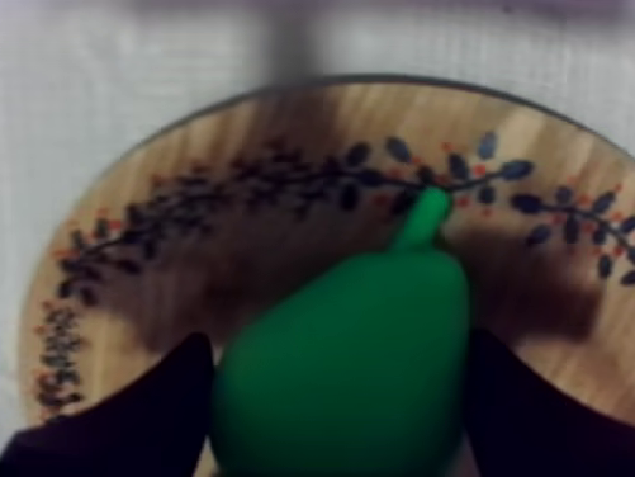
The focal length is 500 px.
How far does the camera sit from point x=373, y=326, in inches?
4.3 in.
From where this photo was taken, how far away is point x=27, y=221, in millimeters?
155 mm.
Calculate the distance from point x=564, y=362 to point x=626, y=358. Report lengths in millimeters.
21 mm.
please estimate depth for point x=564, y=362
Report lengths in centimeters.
13.4 cm.
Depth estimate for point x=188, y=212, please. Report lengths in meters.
0.137 m.
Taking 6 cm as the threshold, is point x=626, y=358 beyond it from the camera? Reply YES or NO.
YES.
